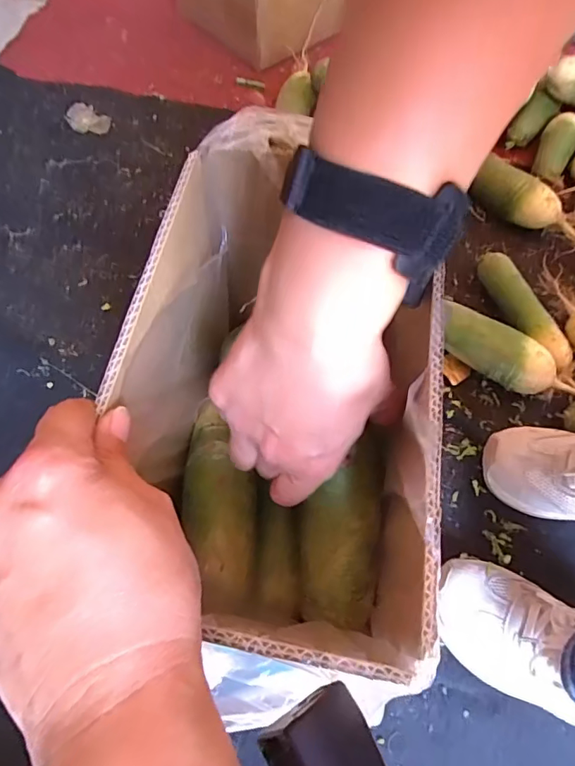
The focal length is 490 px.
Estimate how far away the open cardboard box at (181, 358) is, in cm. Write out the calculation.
Endpoints: (263, 106), (255, 730)
Physical size ≈ 37.7 cm
Size in the image = √((263 − 255)² + (730 − 106)²) = 624 px
Distance = focal length × physical size ÷ size in the image = 490 × 37.7 ÷ 624 = 29.6 cm
